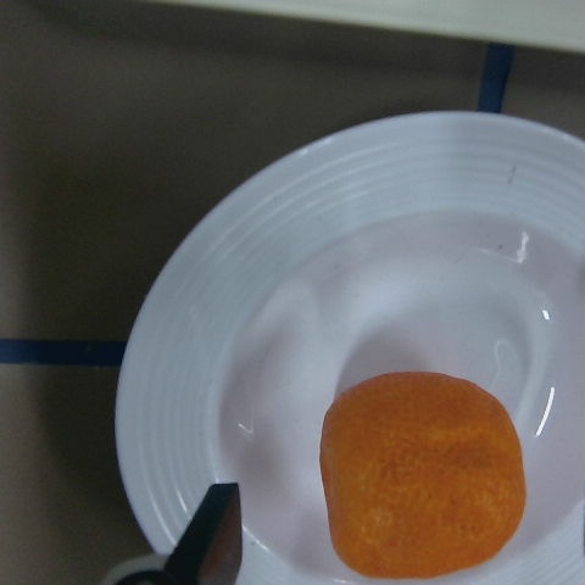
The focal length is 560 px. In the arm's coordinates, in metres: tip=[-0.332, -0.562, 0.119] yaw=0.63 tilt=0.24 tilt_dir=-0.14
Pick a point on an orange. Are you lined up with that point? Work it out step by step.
Orange: at (422, 460)
Spot straight below the gripper: (370, 405)
Offset right in the picture ≈ 0.016 m
Offset up in the picture ≈ -0.015 m
Picture right, in the arm's axes = (cos(yaw), sin(yaw)) = (cos(0.63), sin(0.63)) = (0.808, 0.589)
Picture up, in the arm's axes = (-sin(yaw), cos(yaw)) = (-0.589, 0.808)
Move = offset right * picture right + offset up * picture up = 0.016 * (0.808, 0.589) + (-0.015) * (-0.589, 0.808) = (0.022, -0.003) m
Target = tip + move = (-0.332, -0.562) + (0.022, -0.003) = (-0.310, -0.565) m
Distance to move = sqrt(0.022^2 + (-0.003)^2) = 0.022 m
Lined up (within 0.02 m)? 0.022 >= 0.02, so no
